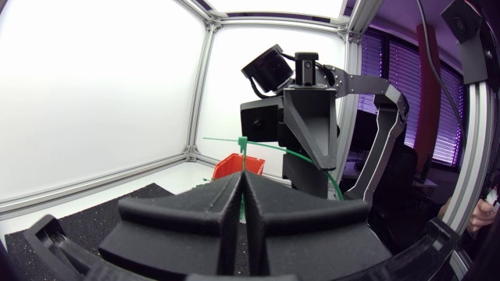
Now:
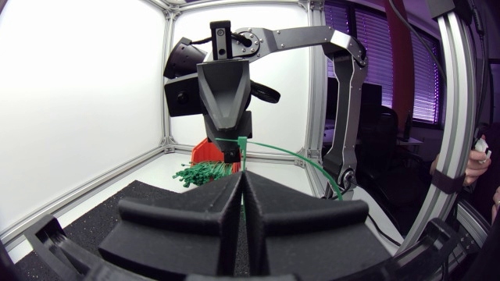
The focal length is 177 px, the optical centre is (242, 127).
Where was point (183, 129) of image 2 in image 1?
[208, 141]
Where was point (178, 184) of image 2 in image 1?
hidden
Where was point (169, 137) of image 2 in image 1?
[193, 146]
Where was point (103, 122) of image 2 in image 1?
[131, 120]
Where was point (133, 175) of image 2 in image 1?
[150, 177]
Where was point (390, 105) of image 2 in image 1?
[412, 144]
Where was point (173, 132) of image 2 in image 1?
[197, 142]
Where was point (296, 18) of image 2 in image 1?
[333, 48]
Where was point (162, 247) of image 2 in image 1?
on the gripper
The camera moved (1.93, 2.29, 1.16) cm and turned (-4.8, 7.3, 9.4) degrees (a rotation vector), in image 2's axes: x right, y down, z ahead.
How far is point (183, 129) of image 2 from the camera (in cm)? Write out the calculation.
Same point in image 1: (208, 141)
Lens distortion: small
Corrected for the turn = (208, 141) rotated by (4.8, -7.3, -9.4) degrees = (186, 134)
Disparity in y = 134 - 129 = 5 px, too small to triangulate
Depth by eye: about 88.5 cm
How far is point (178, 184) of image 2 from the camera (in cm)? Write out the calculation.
Same point in image 1: hidden, so can't triangulate
Depth by eye: about 55.2 cm
